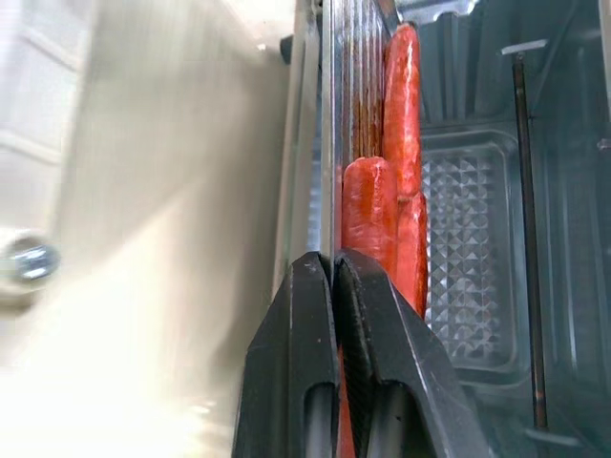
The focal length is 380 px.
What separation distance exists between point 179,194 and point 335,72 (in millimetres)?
134

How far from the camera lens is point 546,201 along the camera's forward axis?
0.765 feet

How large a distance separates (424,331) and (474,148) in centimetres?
26.6

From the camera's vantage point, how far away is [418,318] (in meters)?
0.068

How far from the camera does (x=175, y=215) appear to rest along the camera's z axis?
216 millimetres

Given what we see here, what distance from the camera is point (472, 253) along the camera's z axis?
0.277m

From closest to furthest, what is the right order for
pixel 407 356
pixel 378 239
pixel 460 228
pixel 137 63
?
1. pixel 407 356
2. pixel 378 239
3. pixel 137 63
4. pixel 460 228

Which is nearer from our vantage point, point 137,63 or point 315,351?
point 315,351

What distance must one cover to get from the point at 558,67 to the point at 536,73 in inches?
0.80

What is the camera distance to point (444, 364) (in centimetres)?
6.1

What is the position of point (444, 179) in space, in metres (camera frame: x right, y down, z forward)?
(0.115, -0.039, 0.299)

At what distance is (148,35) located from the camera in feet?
0.679

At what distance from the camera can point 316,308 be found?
7.1cm

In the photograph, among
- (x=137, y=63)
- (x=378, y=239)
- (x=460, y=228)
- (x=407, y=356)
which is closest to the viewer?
(x=407, y=356)

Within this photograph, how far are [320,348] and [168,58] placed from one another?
0.703 ft

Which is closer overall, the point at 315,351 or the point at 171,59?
the point at 315,351

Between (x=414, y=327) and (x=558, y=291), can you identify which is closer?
(x=414, y=327)

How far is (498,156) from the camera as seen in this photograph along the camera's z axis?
28.2 centimetres

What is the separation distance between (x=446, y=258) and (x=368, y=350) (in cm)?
24.2

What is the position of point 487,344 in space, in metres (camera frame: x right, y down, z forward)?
(0.131, 0.081, 0.261)

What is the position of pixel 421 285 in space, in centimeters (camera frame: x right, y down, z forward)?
(4.6, 2.2, 14.3)

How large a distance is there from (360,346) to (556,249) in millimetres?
215

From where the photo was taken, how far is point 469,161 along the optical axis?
0.292m
